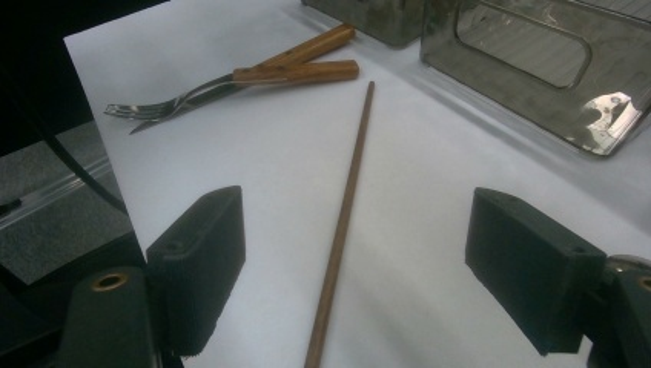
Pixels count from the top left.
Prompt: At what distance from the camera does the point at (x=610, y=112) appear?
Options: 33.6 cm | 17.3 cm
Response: 17.3 cm

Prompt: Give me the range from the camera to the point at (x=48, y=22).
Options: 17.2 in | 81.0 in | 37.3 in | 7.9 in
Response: 37.3 in

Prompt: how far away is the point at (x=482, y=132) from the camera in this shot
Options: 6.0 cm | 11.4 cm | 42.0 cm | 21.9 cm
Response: 21.9 cm

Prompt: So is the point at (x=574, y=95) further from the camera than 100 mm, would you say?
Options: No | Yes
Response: Yes

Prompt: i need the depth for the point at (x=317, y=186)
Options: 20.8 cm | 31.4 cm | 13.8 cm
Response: 20.8 cm

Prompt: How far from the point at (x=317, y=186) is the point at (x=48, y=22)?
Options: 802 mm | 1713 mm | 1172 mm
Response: 1172 mm

